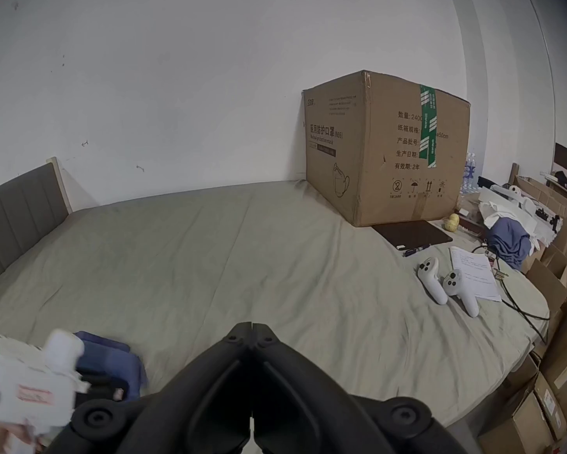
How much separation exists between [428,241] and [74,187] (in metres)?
1.813

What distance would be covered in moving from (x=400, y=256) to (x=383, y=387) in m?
0.388

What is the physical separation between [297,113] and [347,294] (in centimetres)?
97.5

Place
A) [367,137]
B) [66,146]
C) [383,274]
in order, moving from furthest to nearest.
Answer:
[66,146] > [367,137] > [383,274]

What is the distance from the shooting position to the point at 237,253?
1.912ft

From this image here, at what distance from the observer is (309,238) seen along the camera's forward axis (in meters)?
0.659

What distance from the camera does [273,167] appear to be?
46.97 inches

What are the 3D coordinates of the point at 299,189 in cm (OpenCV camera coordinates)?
(8.0, -18.5, 108.6)

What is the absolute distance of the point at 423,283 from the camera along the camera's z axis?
47.3cm

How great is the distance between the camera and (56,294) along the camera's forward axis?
367mm

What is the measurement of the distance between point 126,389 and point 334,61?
1460 millimetres

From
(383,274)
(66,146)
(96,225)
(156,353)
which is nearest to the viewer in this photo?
(156,353)

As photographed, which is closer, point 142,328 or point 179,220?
point 142,328

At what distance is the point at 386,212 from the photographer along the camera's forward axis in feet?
2.409

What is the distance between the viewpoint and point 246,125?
1059 mm

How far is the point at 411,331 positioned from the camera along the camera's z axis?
1.174 feet

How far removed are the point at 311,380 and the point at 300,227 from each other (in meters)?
0.667

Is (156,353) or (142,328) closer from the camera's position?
(156,353)

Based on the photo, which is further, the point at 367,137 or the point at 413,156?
the point at 413,156

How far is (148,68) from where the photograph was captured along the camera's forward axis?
31.32 inches

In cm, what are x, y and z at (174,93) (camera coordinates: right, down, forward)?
(-52.0, -68.4, 89.7)

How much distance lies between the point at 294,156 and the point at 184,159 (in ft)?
1.967

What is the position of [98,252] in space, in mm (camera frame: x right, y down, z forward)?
(-616, 85, 567)
